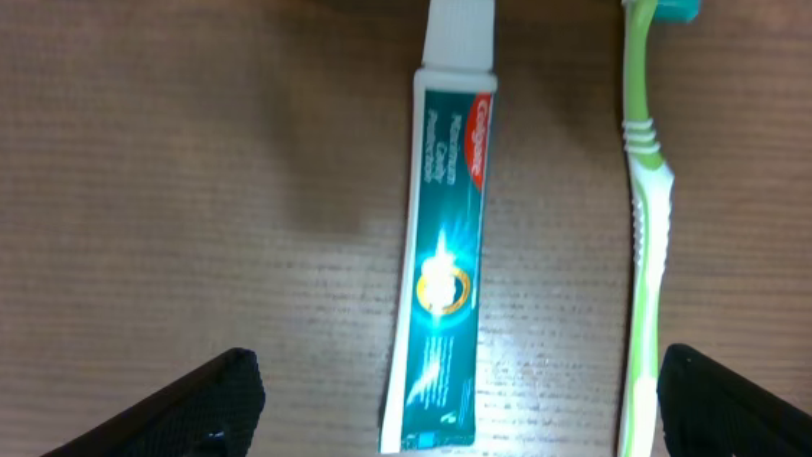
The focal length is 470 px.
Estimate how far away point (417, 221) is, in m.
0.126
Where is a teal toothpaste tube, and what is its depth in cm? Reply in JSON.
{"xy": [430, 420], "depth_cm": 15.2}
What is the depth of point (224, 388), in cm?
8.2
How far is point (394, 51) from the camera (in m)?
0.131
